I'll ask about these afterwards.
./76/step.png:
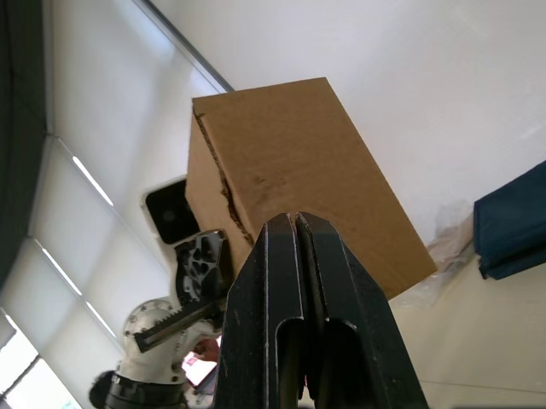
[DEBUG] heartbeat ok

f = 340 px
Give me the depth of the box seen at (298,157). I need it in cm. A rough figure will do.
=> 13
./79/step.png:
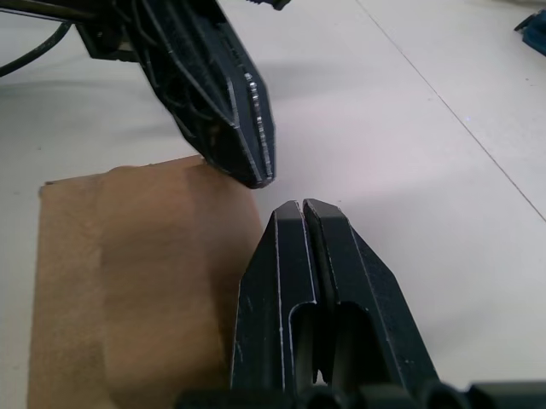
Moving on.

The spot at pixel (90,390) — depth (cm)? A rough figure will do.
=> 7
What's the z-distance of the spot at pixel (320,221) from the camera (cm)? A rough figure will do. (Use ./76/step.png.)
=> 9
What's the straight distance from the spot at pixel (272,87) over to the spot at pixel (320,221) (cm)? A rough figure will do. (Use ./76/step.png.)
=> 8
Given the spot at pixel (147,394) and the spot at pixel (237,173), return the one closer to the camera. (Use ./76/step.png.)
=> spot at pixel (237,173)
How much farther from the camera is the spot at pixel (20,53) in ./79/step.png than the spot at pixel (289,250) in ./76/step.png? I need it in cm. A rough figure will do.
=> 14
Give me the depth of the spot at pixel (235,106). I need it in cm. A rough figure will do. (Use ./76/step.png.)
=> 13
